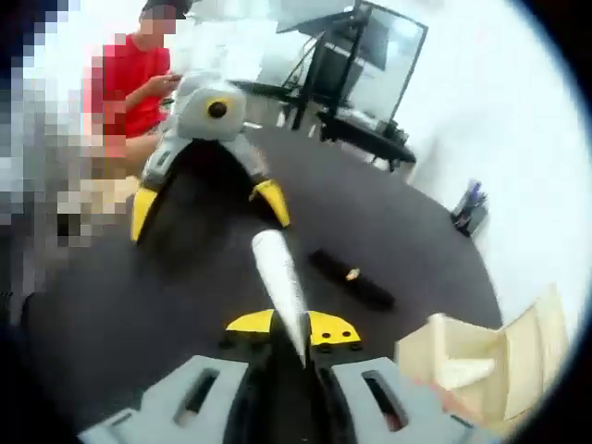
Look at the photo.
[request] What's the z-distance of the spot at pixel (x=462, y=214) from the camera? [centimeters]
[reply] 38.1 cm
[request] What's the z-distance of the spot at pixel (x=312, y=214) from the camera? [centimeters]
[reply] 24.5 cm
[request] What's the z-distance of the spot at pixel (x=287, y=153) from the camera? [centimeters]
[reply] 36.9 cm
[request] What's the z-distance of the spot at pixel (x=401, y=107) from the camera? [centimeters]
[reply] 158.8 cm
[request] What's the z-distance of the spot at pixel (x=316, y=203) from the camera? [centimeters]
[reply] 26.7 cm
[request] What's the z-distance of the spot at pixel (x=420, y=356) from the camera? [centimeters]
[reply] 9.9 cm
